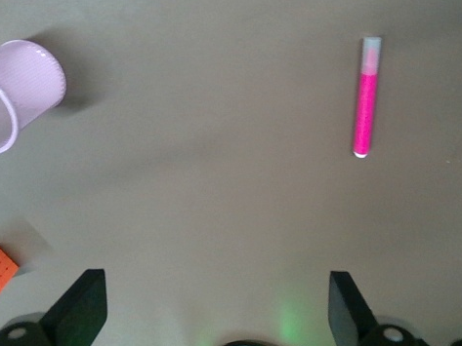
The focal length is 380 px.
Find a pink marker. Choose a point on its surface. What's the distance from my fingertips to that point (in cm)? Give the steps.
Where the fingertips would meet: at (217, 294), depth ≈ 16.4 cm
Pink marker: at (367, 89), depth ≈ 38.1 cm
Ahead = object depth - fingertip depth = 38.1 - 16.4 = 21.7 cm
Right of the fingertips ≈ 13.8 cm
Down from the fingertips ≈ -12.5 cm
Distance = sqrt(ahead^2 + right^2 + down^2) = sqrt(21.7^2 + 13.8^2 + (-12.5)^2) = 28.6 cm
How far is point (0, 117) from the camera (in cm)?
40.9
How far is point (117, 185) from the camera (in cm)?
48.8
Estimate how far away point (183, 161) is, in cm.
45.9
